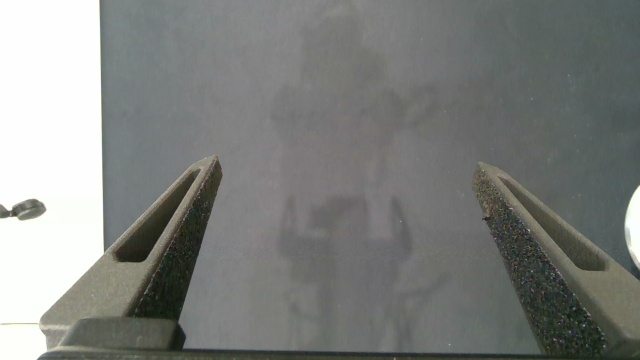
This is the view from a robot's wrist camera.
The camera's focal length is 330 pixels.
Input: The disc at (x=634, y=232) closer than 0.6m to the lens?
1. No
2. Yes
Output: 2. Yes
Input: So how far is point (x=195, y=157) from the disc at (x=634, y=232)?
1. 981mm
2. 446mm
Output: 2. 446mm
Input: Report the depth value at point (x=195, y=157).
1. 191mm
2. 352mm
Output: 2. 352mm
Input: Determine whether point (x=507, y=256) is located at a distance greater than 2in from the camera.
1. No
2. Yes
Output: 2. Yes
